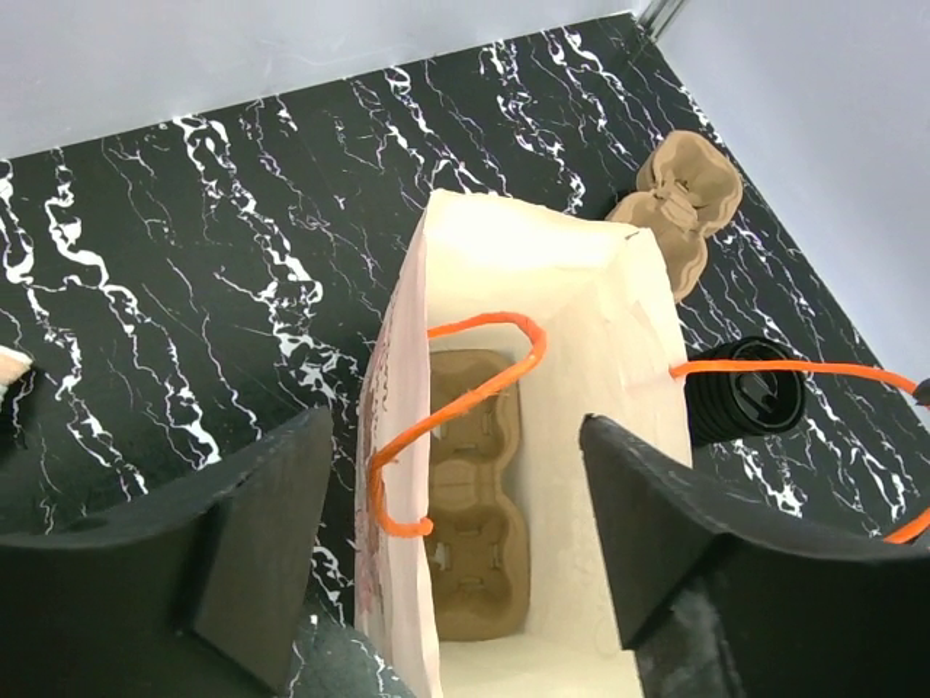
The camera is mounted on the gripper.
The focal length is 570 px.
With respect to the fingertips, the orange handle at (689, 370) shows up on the right side of the frame.
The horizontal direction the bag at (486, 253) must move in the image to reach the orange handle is right.
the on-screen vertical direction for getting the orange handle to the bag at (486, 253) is up
